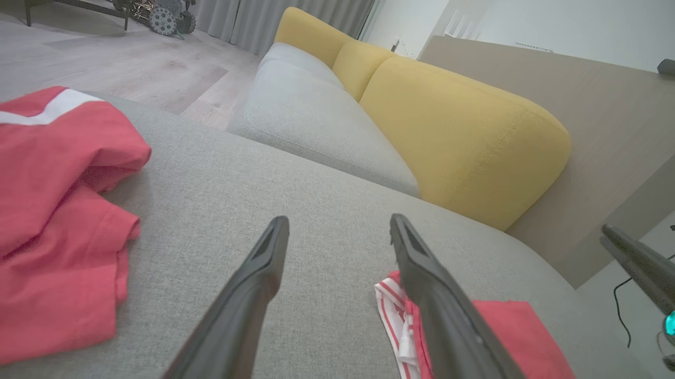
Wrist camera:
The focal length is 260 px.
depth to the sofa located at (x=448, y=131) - 813 mm.
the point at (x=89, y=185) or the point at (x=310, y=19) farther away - The point at (x=310, y=19).
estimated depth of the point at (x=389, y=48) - 2218 mm.
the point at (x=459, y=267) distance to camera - 373 mm.
